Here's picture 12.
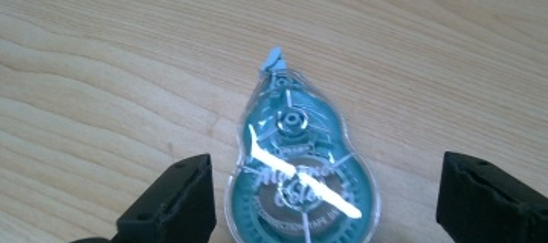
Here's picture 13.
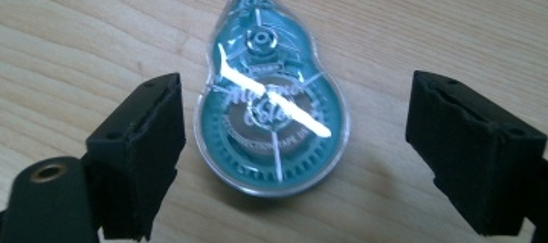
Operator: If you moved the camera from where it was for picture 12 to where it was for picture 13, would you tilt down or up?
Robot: down
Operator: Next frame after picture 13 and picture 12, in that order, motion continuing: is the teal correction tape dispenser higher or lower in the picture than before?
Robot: lower
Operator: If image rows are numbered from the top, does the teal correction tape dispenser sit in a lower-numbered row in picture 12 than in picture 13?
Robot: no
